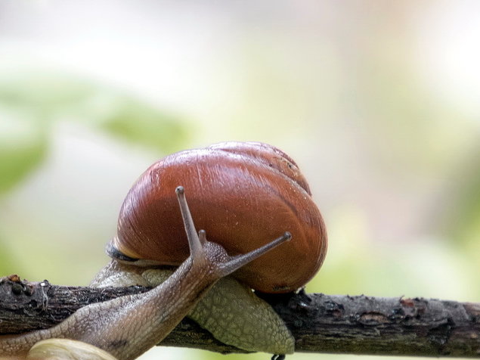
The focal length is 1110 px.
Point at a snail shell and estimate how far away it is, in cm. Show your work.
Pixel: (227, 213)
Endpoints: (123, 200), (323, 224)
Span in pixels = √((323 - 123)² + (224 - 200)²) = 201 px
Physical span ≈ 2.1 cm
Distance = focal length · physical span / span in pixels = 1110 · 2.1 / 201 = 11.6 cm
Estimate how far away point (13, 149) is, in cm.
15.0
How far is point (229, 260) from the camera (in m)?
0.116
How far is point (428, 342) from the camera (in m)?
0.113
